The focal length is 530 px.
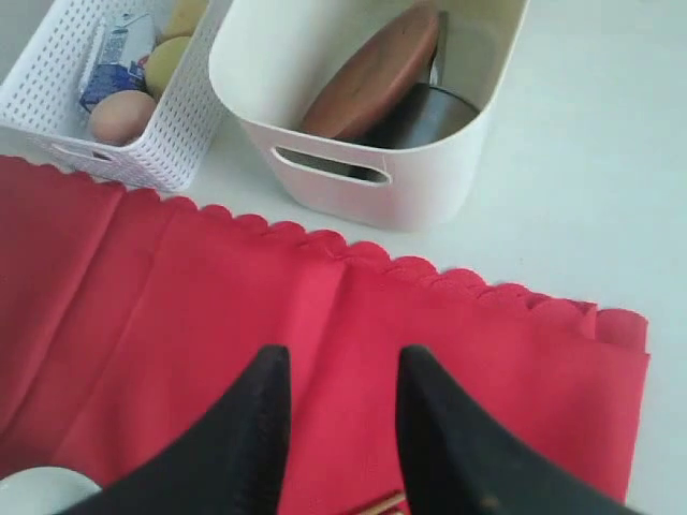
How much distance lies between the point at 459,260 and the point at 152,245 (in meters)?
0.25

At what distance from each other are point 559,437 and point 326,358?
162 mm

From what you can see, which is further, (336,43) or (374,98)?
(336,43)

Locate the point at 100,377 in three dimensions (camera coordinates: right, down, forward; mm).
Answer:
(-186, 109, 412)

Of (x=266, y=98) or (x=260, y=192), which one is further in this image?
(x=260, y=192)

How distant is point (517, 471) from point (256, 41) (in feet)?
1.14

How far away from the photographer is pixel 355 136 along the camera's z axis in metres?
0.37

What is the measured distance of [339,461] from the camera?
1.184ft

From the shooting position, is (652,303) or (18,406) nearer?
(652,303)

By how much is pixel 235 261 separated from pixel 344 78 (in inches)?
6.98

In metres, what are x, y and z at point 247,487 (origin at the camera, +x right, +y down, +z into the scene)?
(-0.012, 0.034, 0.071)

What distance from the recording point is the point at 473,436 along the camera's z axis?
0.08 metres

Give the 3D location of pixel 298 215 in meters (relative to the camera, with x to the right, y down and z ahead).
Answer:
(-0.035, -0.018, 0.445)

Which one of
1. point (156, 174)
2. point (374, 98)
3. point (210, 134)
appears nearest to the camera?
point (374, 98)

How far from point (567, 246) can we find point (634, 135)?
110 mm

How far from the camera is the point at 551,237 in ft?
1.31

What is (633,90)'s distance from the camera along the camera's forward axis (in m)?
0.44

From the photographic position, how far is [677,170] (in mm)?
405

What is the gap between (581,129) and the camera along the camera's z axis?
1.413 ft

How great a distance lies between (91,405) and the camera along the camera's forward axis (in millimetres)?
405

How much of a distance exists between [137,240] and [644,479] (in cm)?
40.9

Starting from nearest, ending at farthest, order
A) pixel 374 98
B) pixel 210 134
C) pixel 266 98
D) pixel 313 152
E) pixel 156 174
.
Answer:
pixel 313 152 < pixel 374 98 < pixel 266 98 < pixel 156 174 < pixel 210 134

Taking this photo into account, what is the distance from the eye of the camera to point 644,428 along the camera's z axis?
343mm
